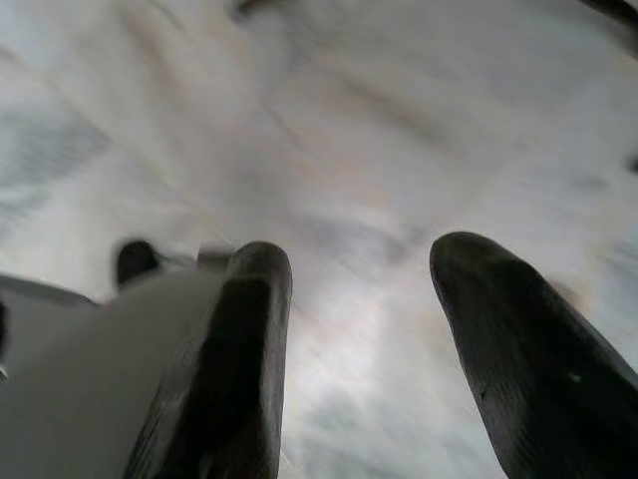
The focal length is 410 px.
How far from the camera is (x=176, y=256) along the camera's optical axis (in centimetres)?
62.9

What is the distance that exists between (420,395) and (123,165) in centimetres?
59.1

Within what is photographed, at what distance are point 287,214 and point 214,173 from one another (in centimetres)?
13.0

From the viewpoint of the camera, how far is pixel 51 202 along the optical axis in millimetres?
626

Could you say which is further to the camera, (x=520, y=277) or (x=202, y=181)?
(x=202, y=181)

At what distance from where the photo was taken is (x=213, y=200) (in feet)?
2.06

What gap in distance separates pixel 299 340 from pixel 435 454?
28.4 cm

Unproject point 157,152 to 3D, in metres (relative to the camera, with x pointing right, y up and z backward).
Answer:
(-0.252, 0.129, -0.623)

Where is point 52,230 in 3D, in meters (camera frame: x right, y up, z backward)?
(-0.418, 0.008, -0.627)

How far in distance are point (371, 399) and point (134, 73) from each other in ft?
2.07

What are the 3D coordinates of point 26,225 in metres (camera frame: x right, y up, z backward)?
(-0.459, 0.016, -0.626)

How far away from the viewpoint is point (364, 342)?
633 mm

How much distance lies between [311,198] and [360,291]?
16.6 centimetres

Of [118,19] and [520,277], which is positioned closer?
[520,277]

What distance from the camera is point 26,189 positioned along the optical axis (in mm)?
625

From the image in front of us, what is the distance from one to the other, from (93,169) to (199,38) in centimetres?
26.2

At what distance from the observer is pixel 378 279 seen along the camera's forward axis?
2.083 feet

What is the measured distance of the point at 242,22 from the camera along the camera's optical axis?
2.027 feet

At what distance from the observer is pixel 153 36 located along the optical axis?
2.034 feet

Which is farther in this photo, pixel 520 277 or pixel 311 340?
pixel 311 340

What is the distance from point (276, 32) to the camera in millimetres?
619
